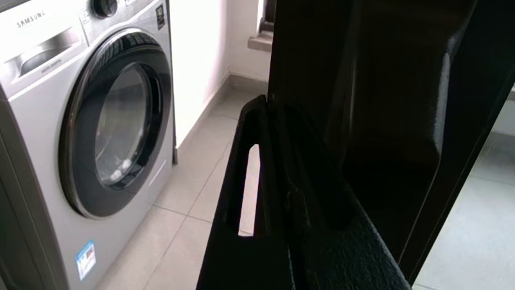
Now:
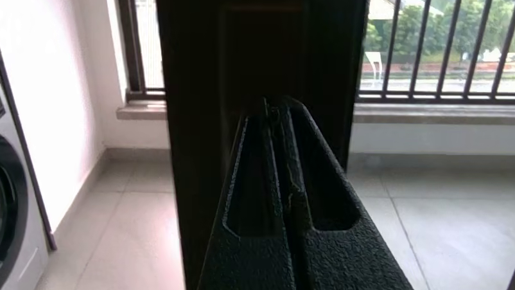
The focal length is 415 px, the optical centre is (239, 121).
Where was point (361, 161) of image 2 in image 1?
[499, 144]
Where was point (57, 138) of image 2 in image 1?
[194, 57]
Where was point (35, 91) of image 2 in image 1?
[185, 7]
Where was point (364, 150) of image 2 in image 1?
[510, 132]
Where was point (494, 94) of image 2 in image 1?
out of view
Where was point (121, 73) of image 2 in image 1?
[260, 1]
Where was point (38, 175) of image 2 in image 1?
[175, 90]
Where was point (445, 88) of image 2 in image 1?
out of view
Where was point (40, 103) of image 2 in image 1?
[187, 19]
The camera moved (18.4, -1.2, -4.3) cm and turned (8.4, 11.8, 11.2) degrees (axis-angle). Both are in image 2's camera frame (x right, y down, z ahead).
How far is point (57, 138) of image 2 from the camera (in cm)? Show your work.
In image 1: (194, 57)
Lens distortion: small
With the camera's turn undone = (194, 57) rotated by (-8.4, -11.8, -11.2) degrees = (99, 135)
Shift in x = 99 - 57 = 42 px
Pixels from centre = 99 - 239 = -140 px
Depth = (focal length * move right - pixels from centre * move ahead) / shift = (415 * 18.4 - (-140) * (-4.3)) / 42 = (7636 - 602) / 42 = 7034 / 42 = 167.5 cm
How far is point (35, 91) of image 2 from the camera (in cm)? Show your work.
In image 1: (185, 7)
Lens distortion: small
With the camera's turn undone = (185, 7) rotated by (-8.4, -11.8, -11.2) degrees = (81, 87)
Shift in x = 81 - 35 = 46 px
Pixels from centre = 81 - 239 = -158 px
Depth = (focal length * move right - pixels from centre * move ahead) / shift = (415 * 18.4 - (-158) * (-4.3)) / 46 = (7636 - 679.4) / 46 = 6956.6 / 46 = 151.2 cm
